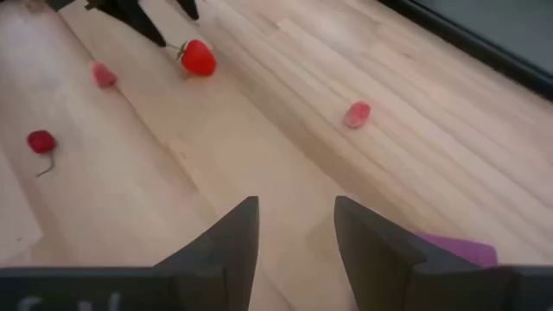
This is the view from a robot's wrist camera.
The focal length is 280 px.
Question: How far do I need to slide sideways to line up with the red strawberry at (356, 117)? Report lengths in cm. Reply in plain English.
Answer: Around 8.2 cm to the right.

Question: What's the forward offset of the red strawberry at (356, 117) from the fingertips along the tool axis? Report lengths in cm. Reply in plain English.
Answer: About 21.7 cm.

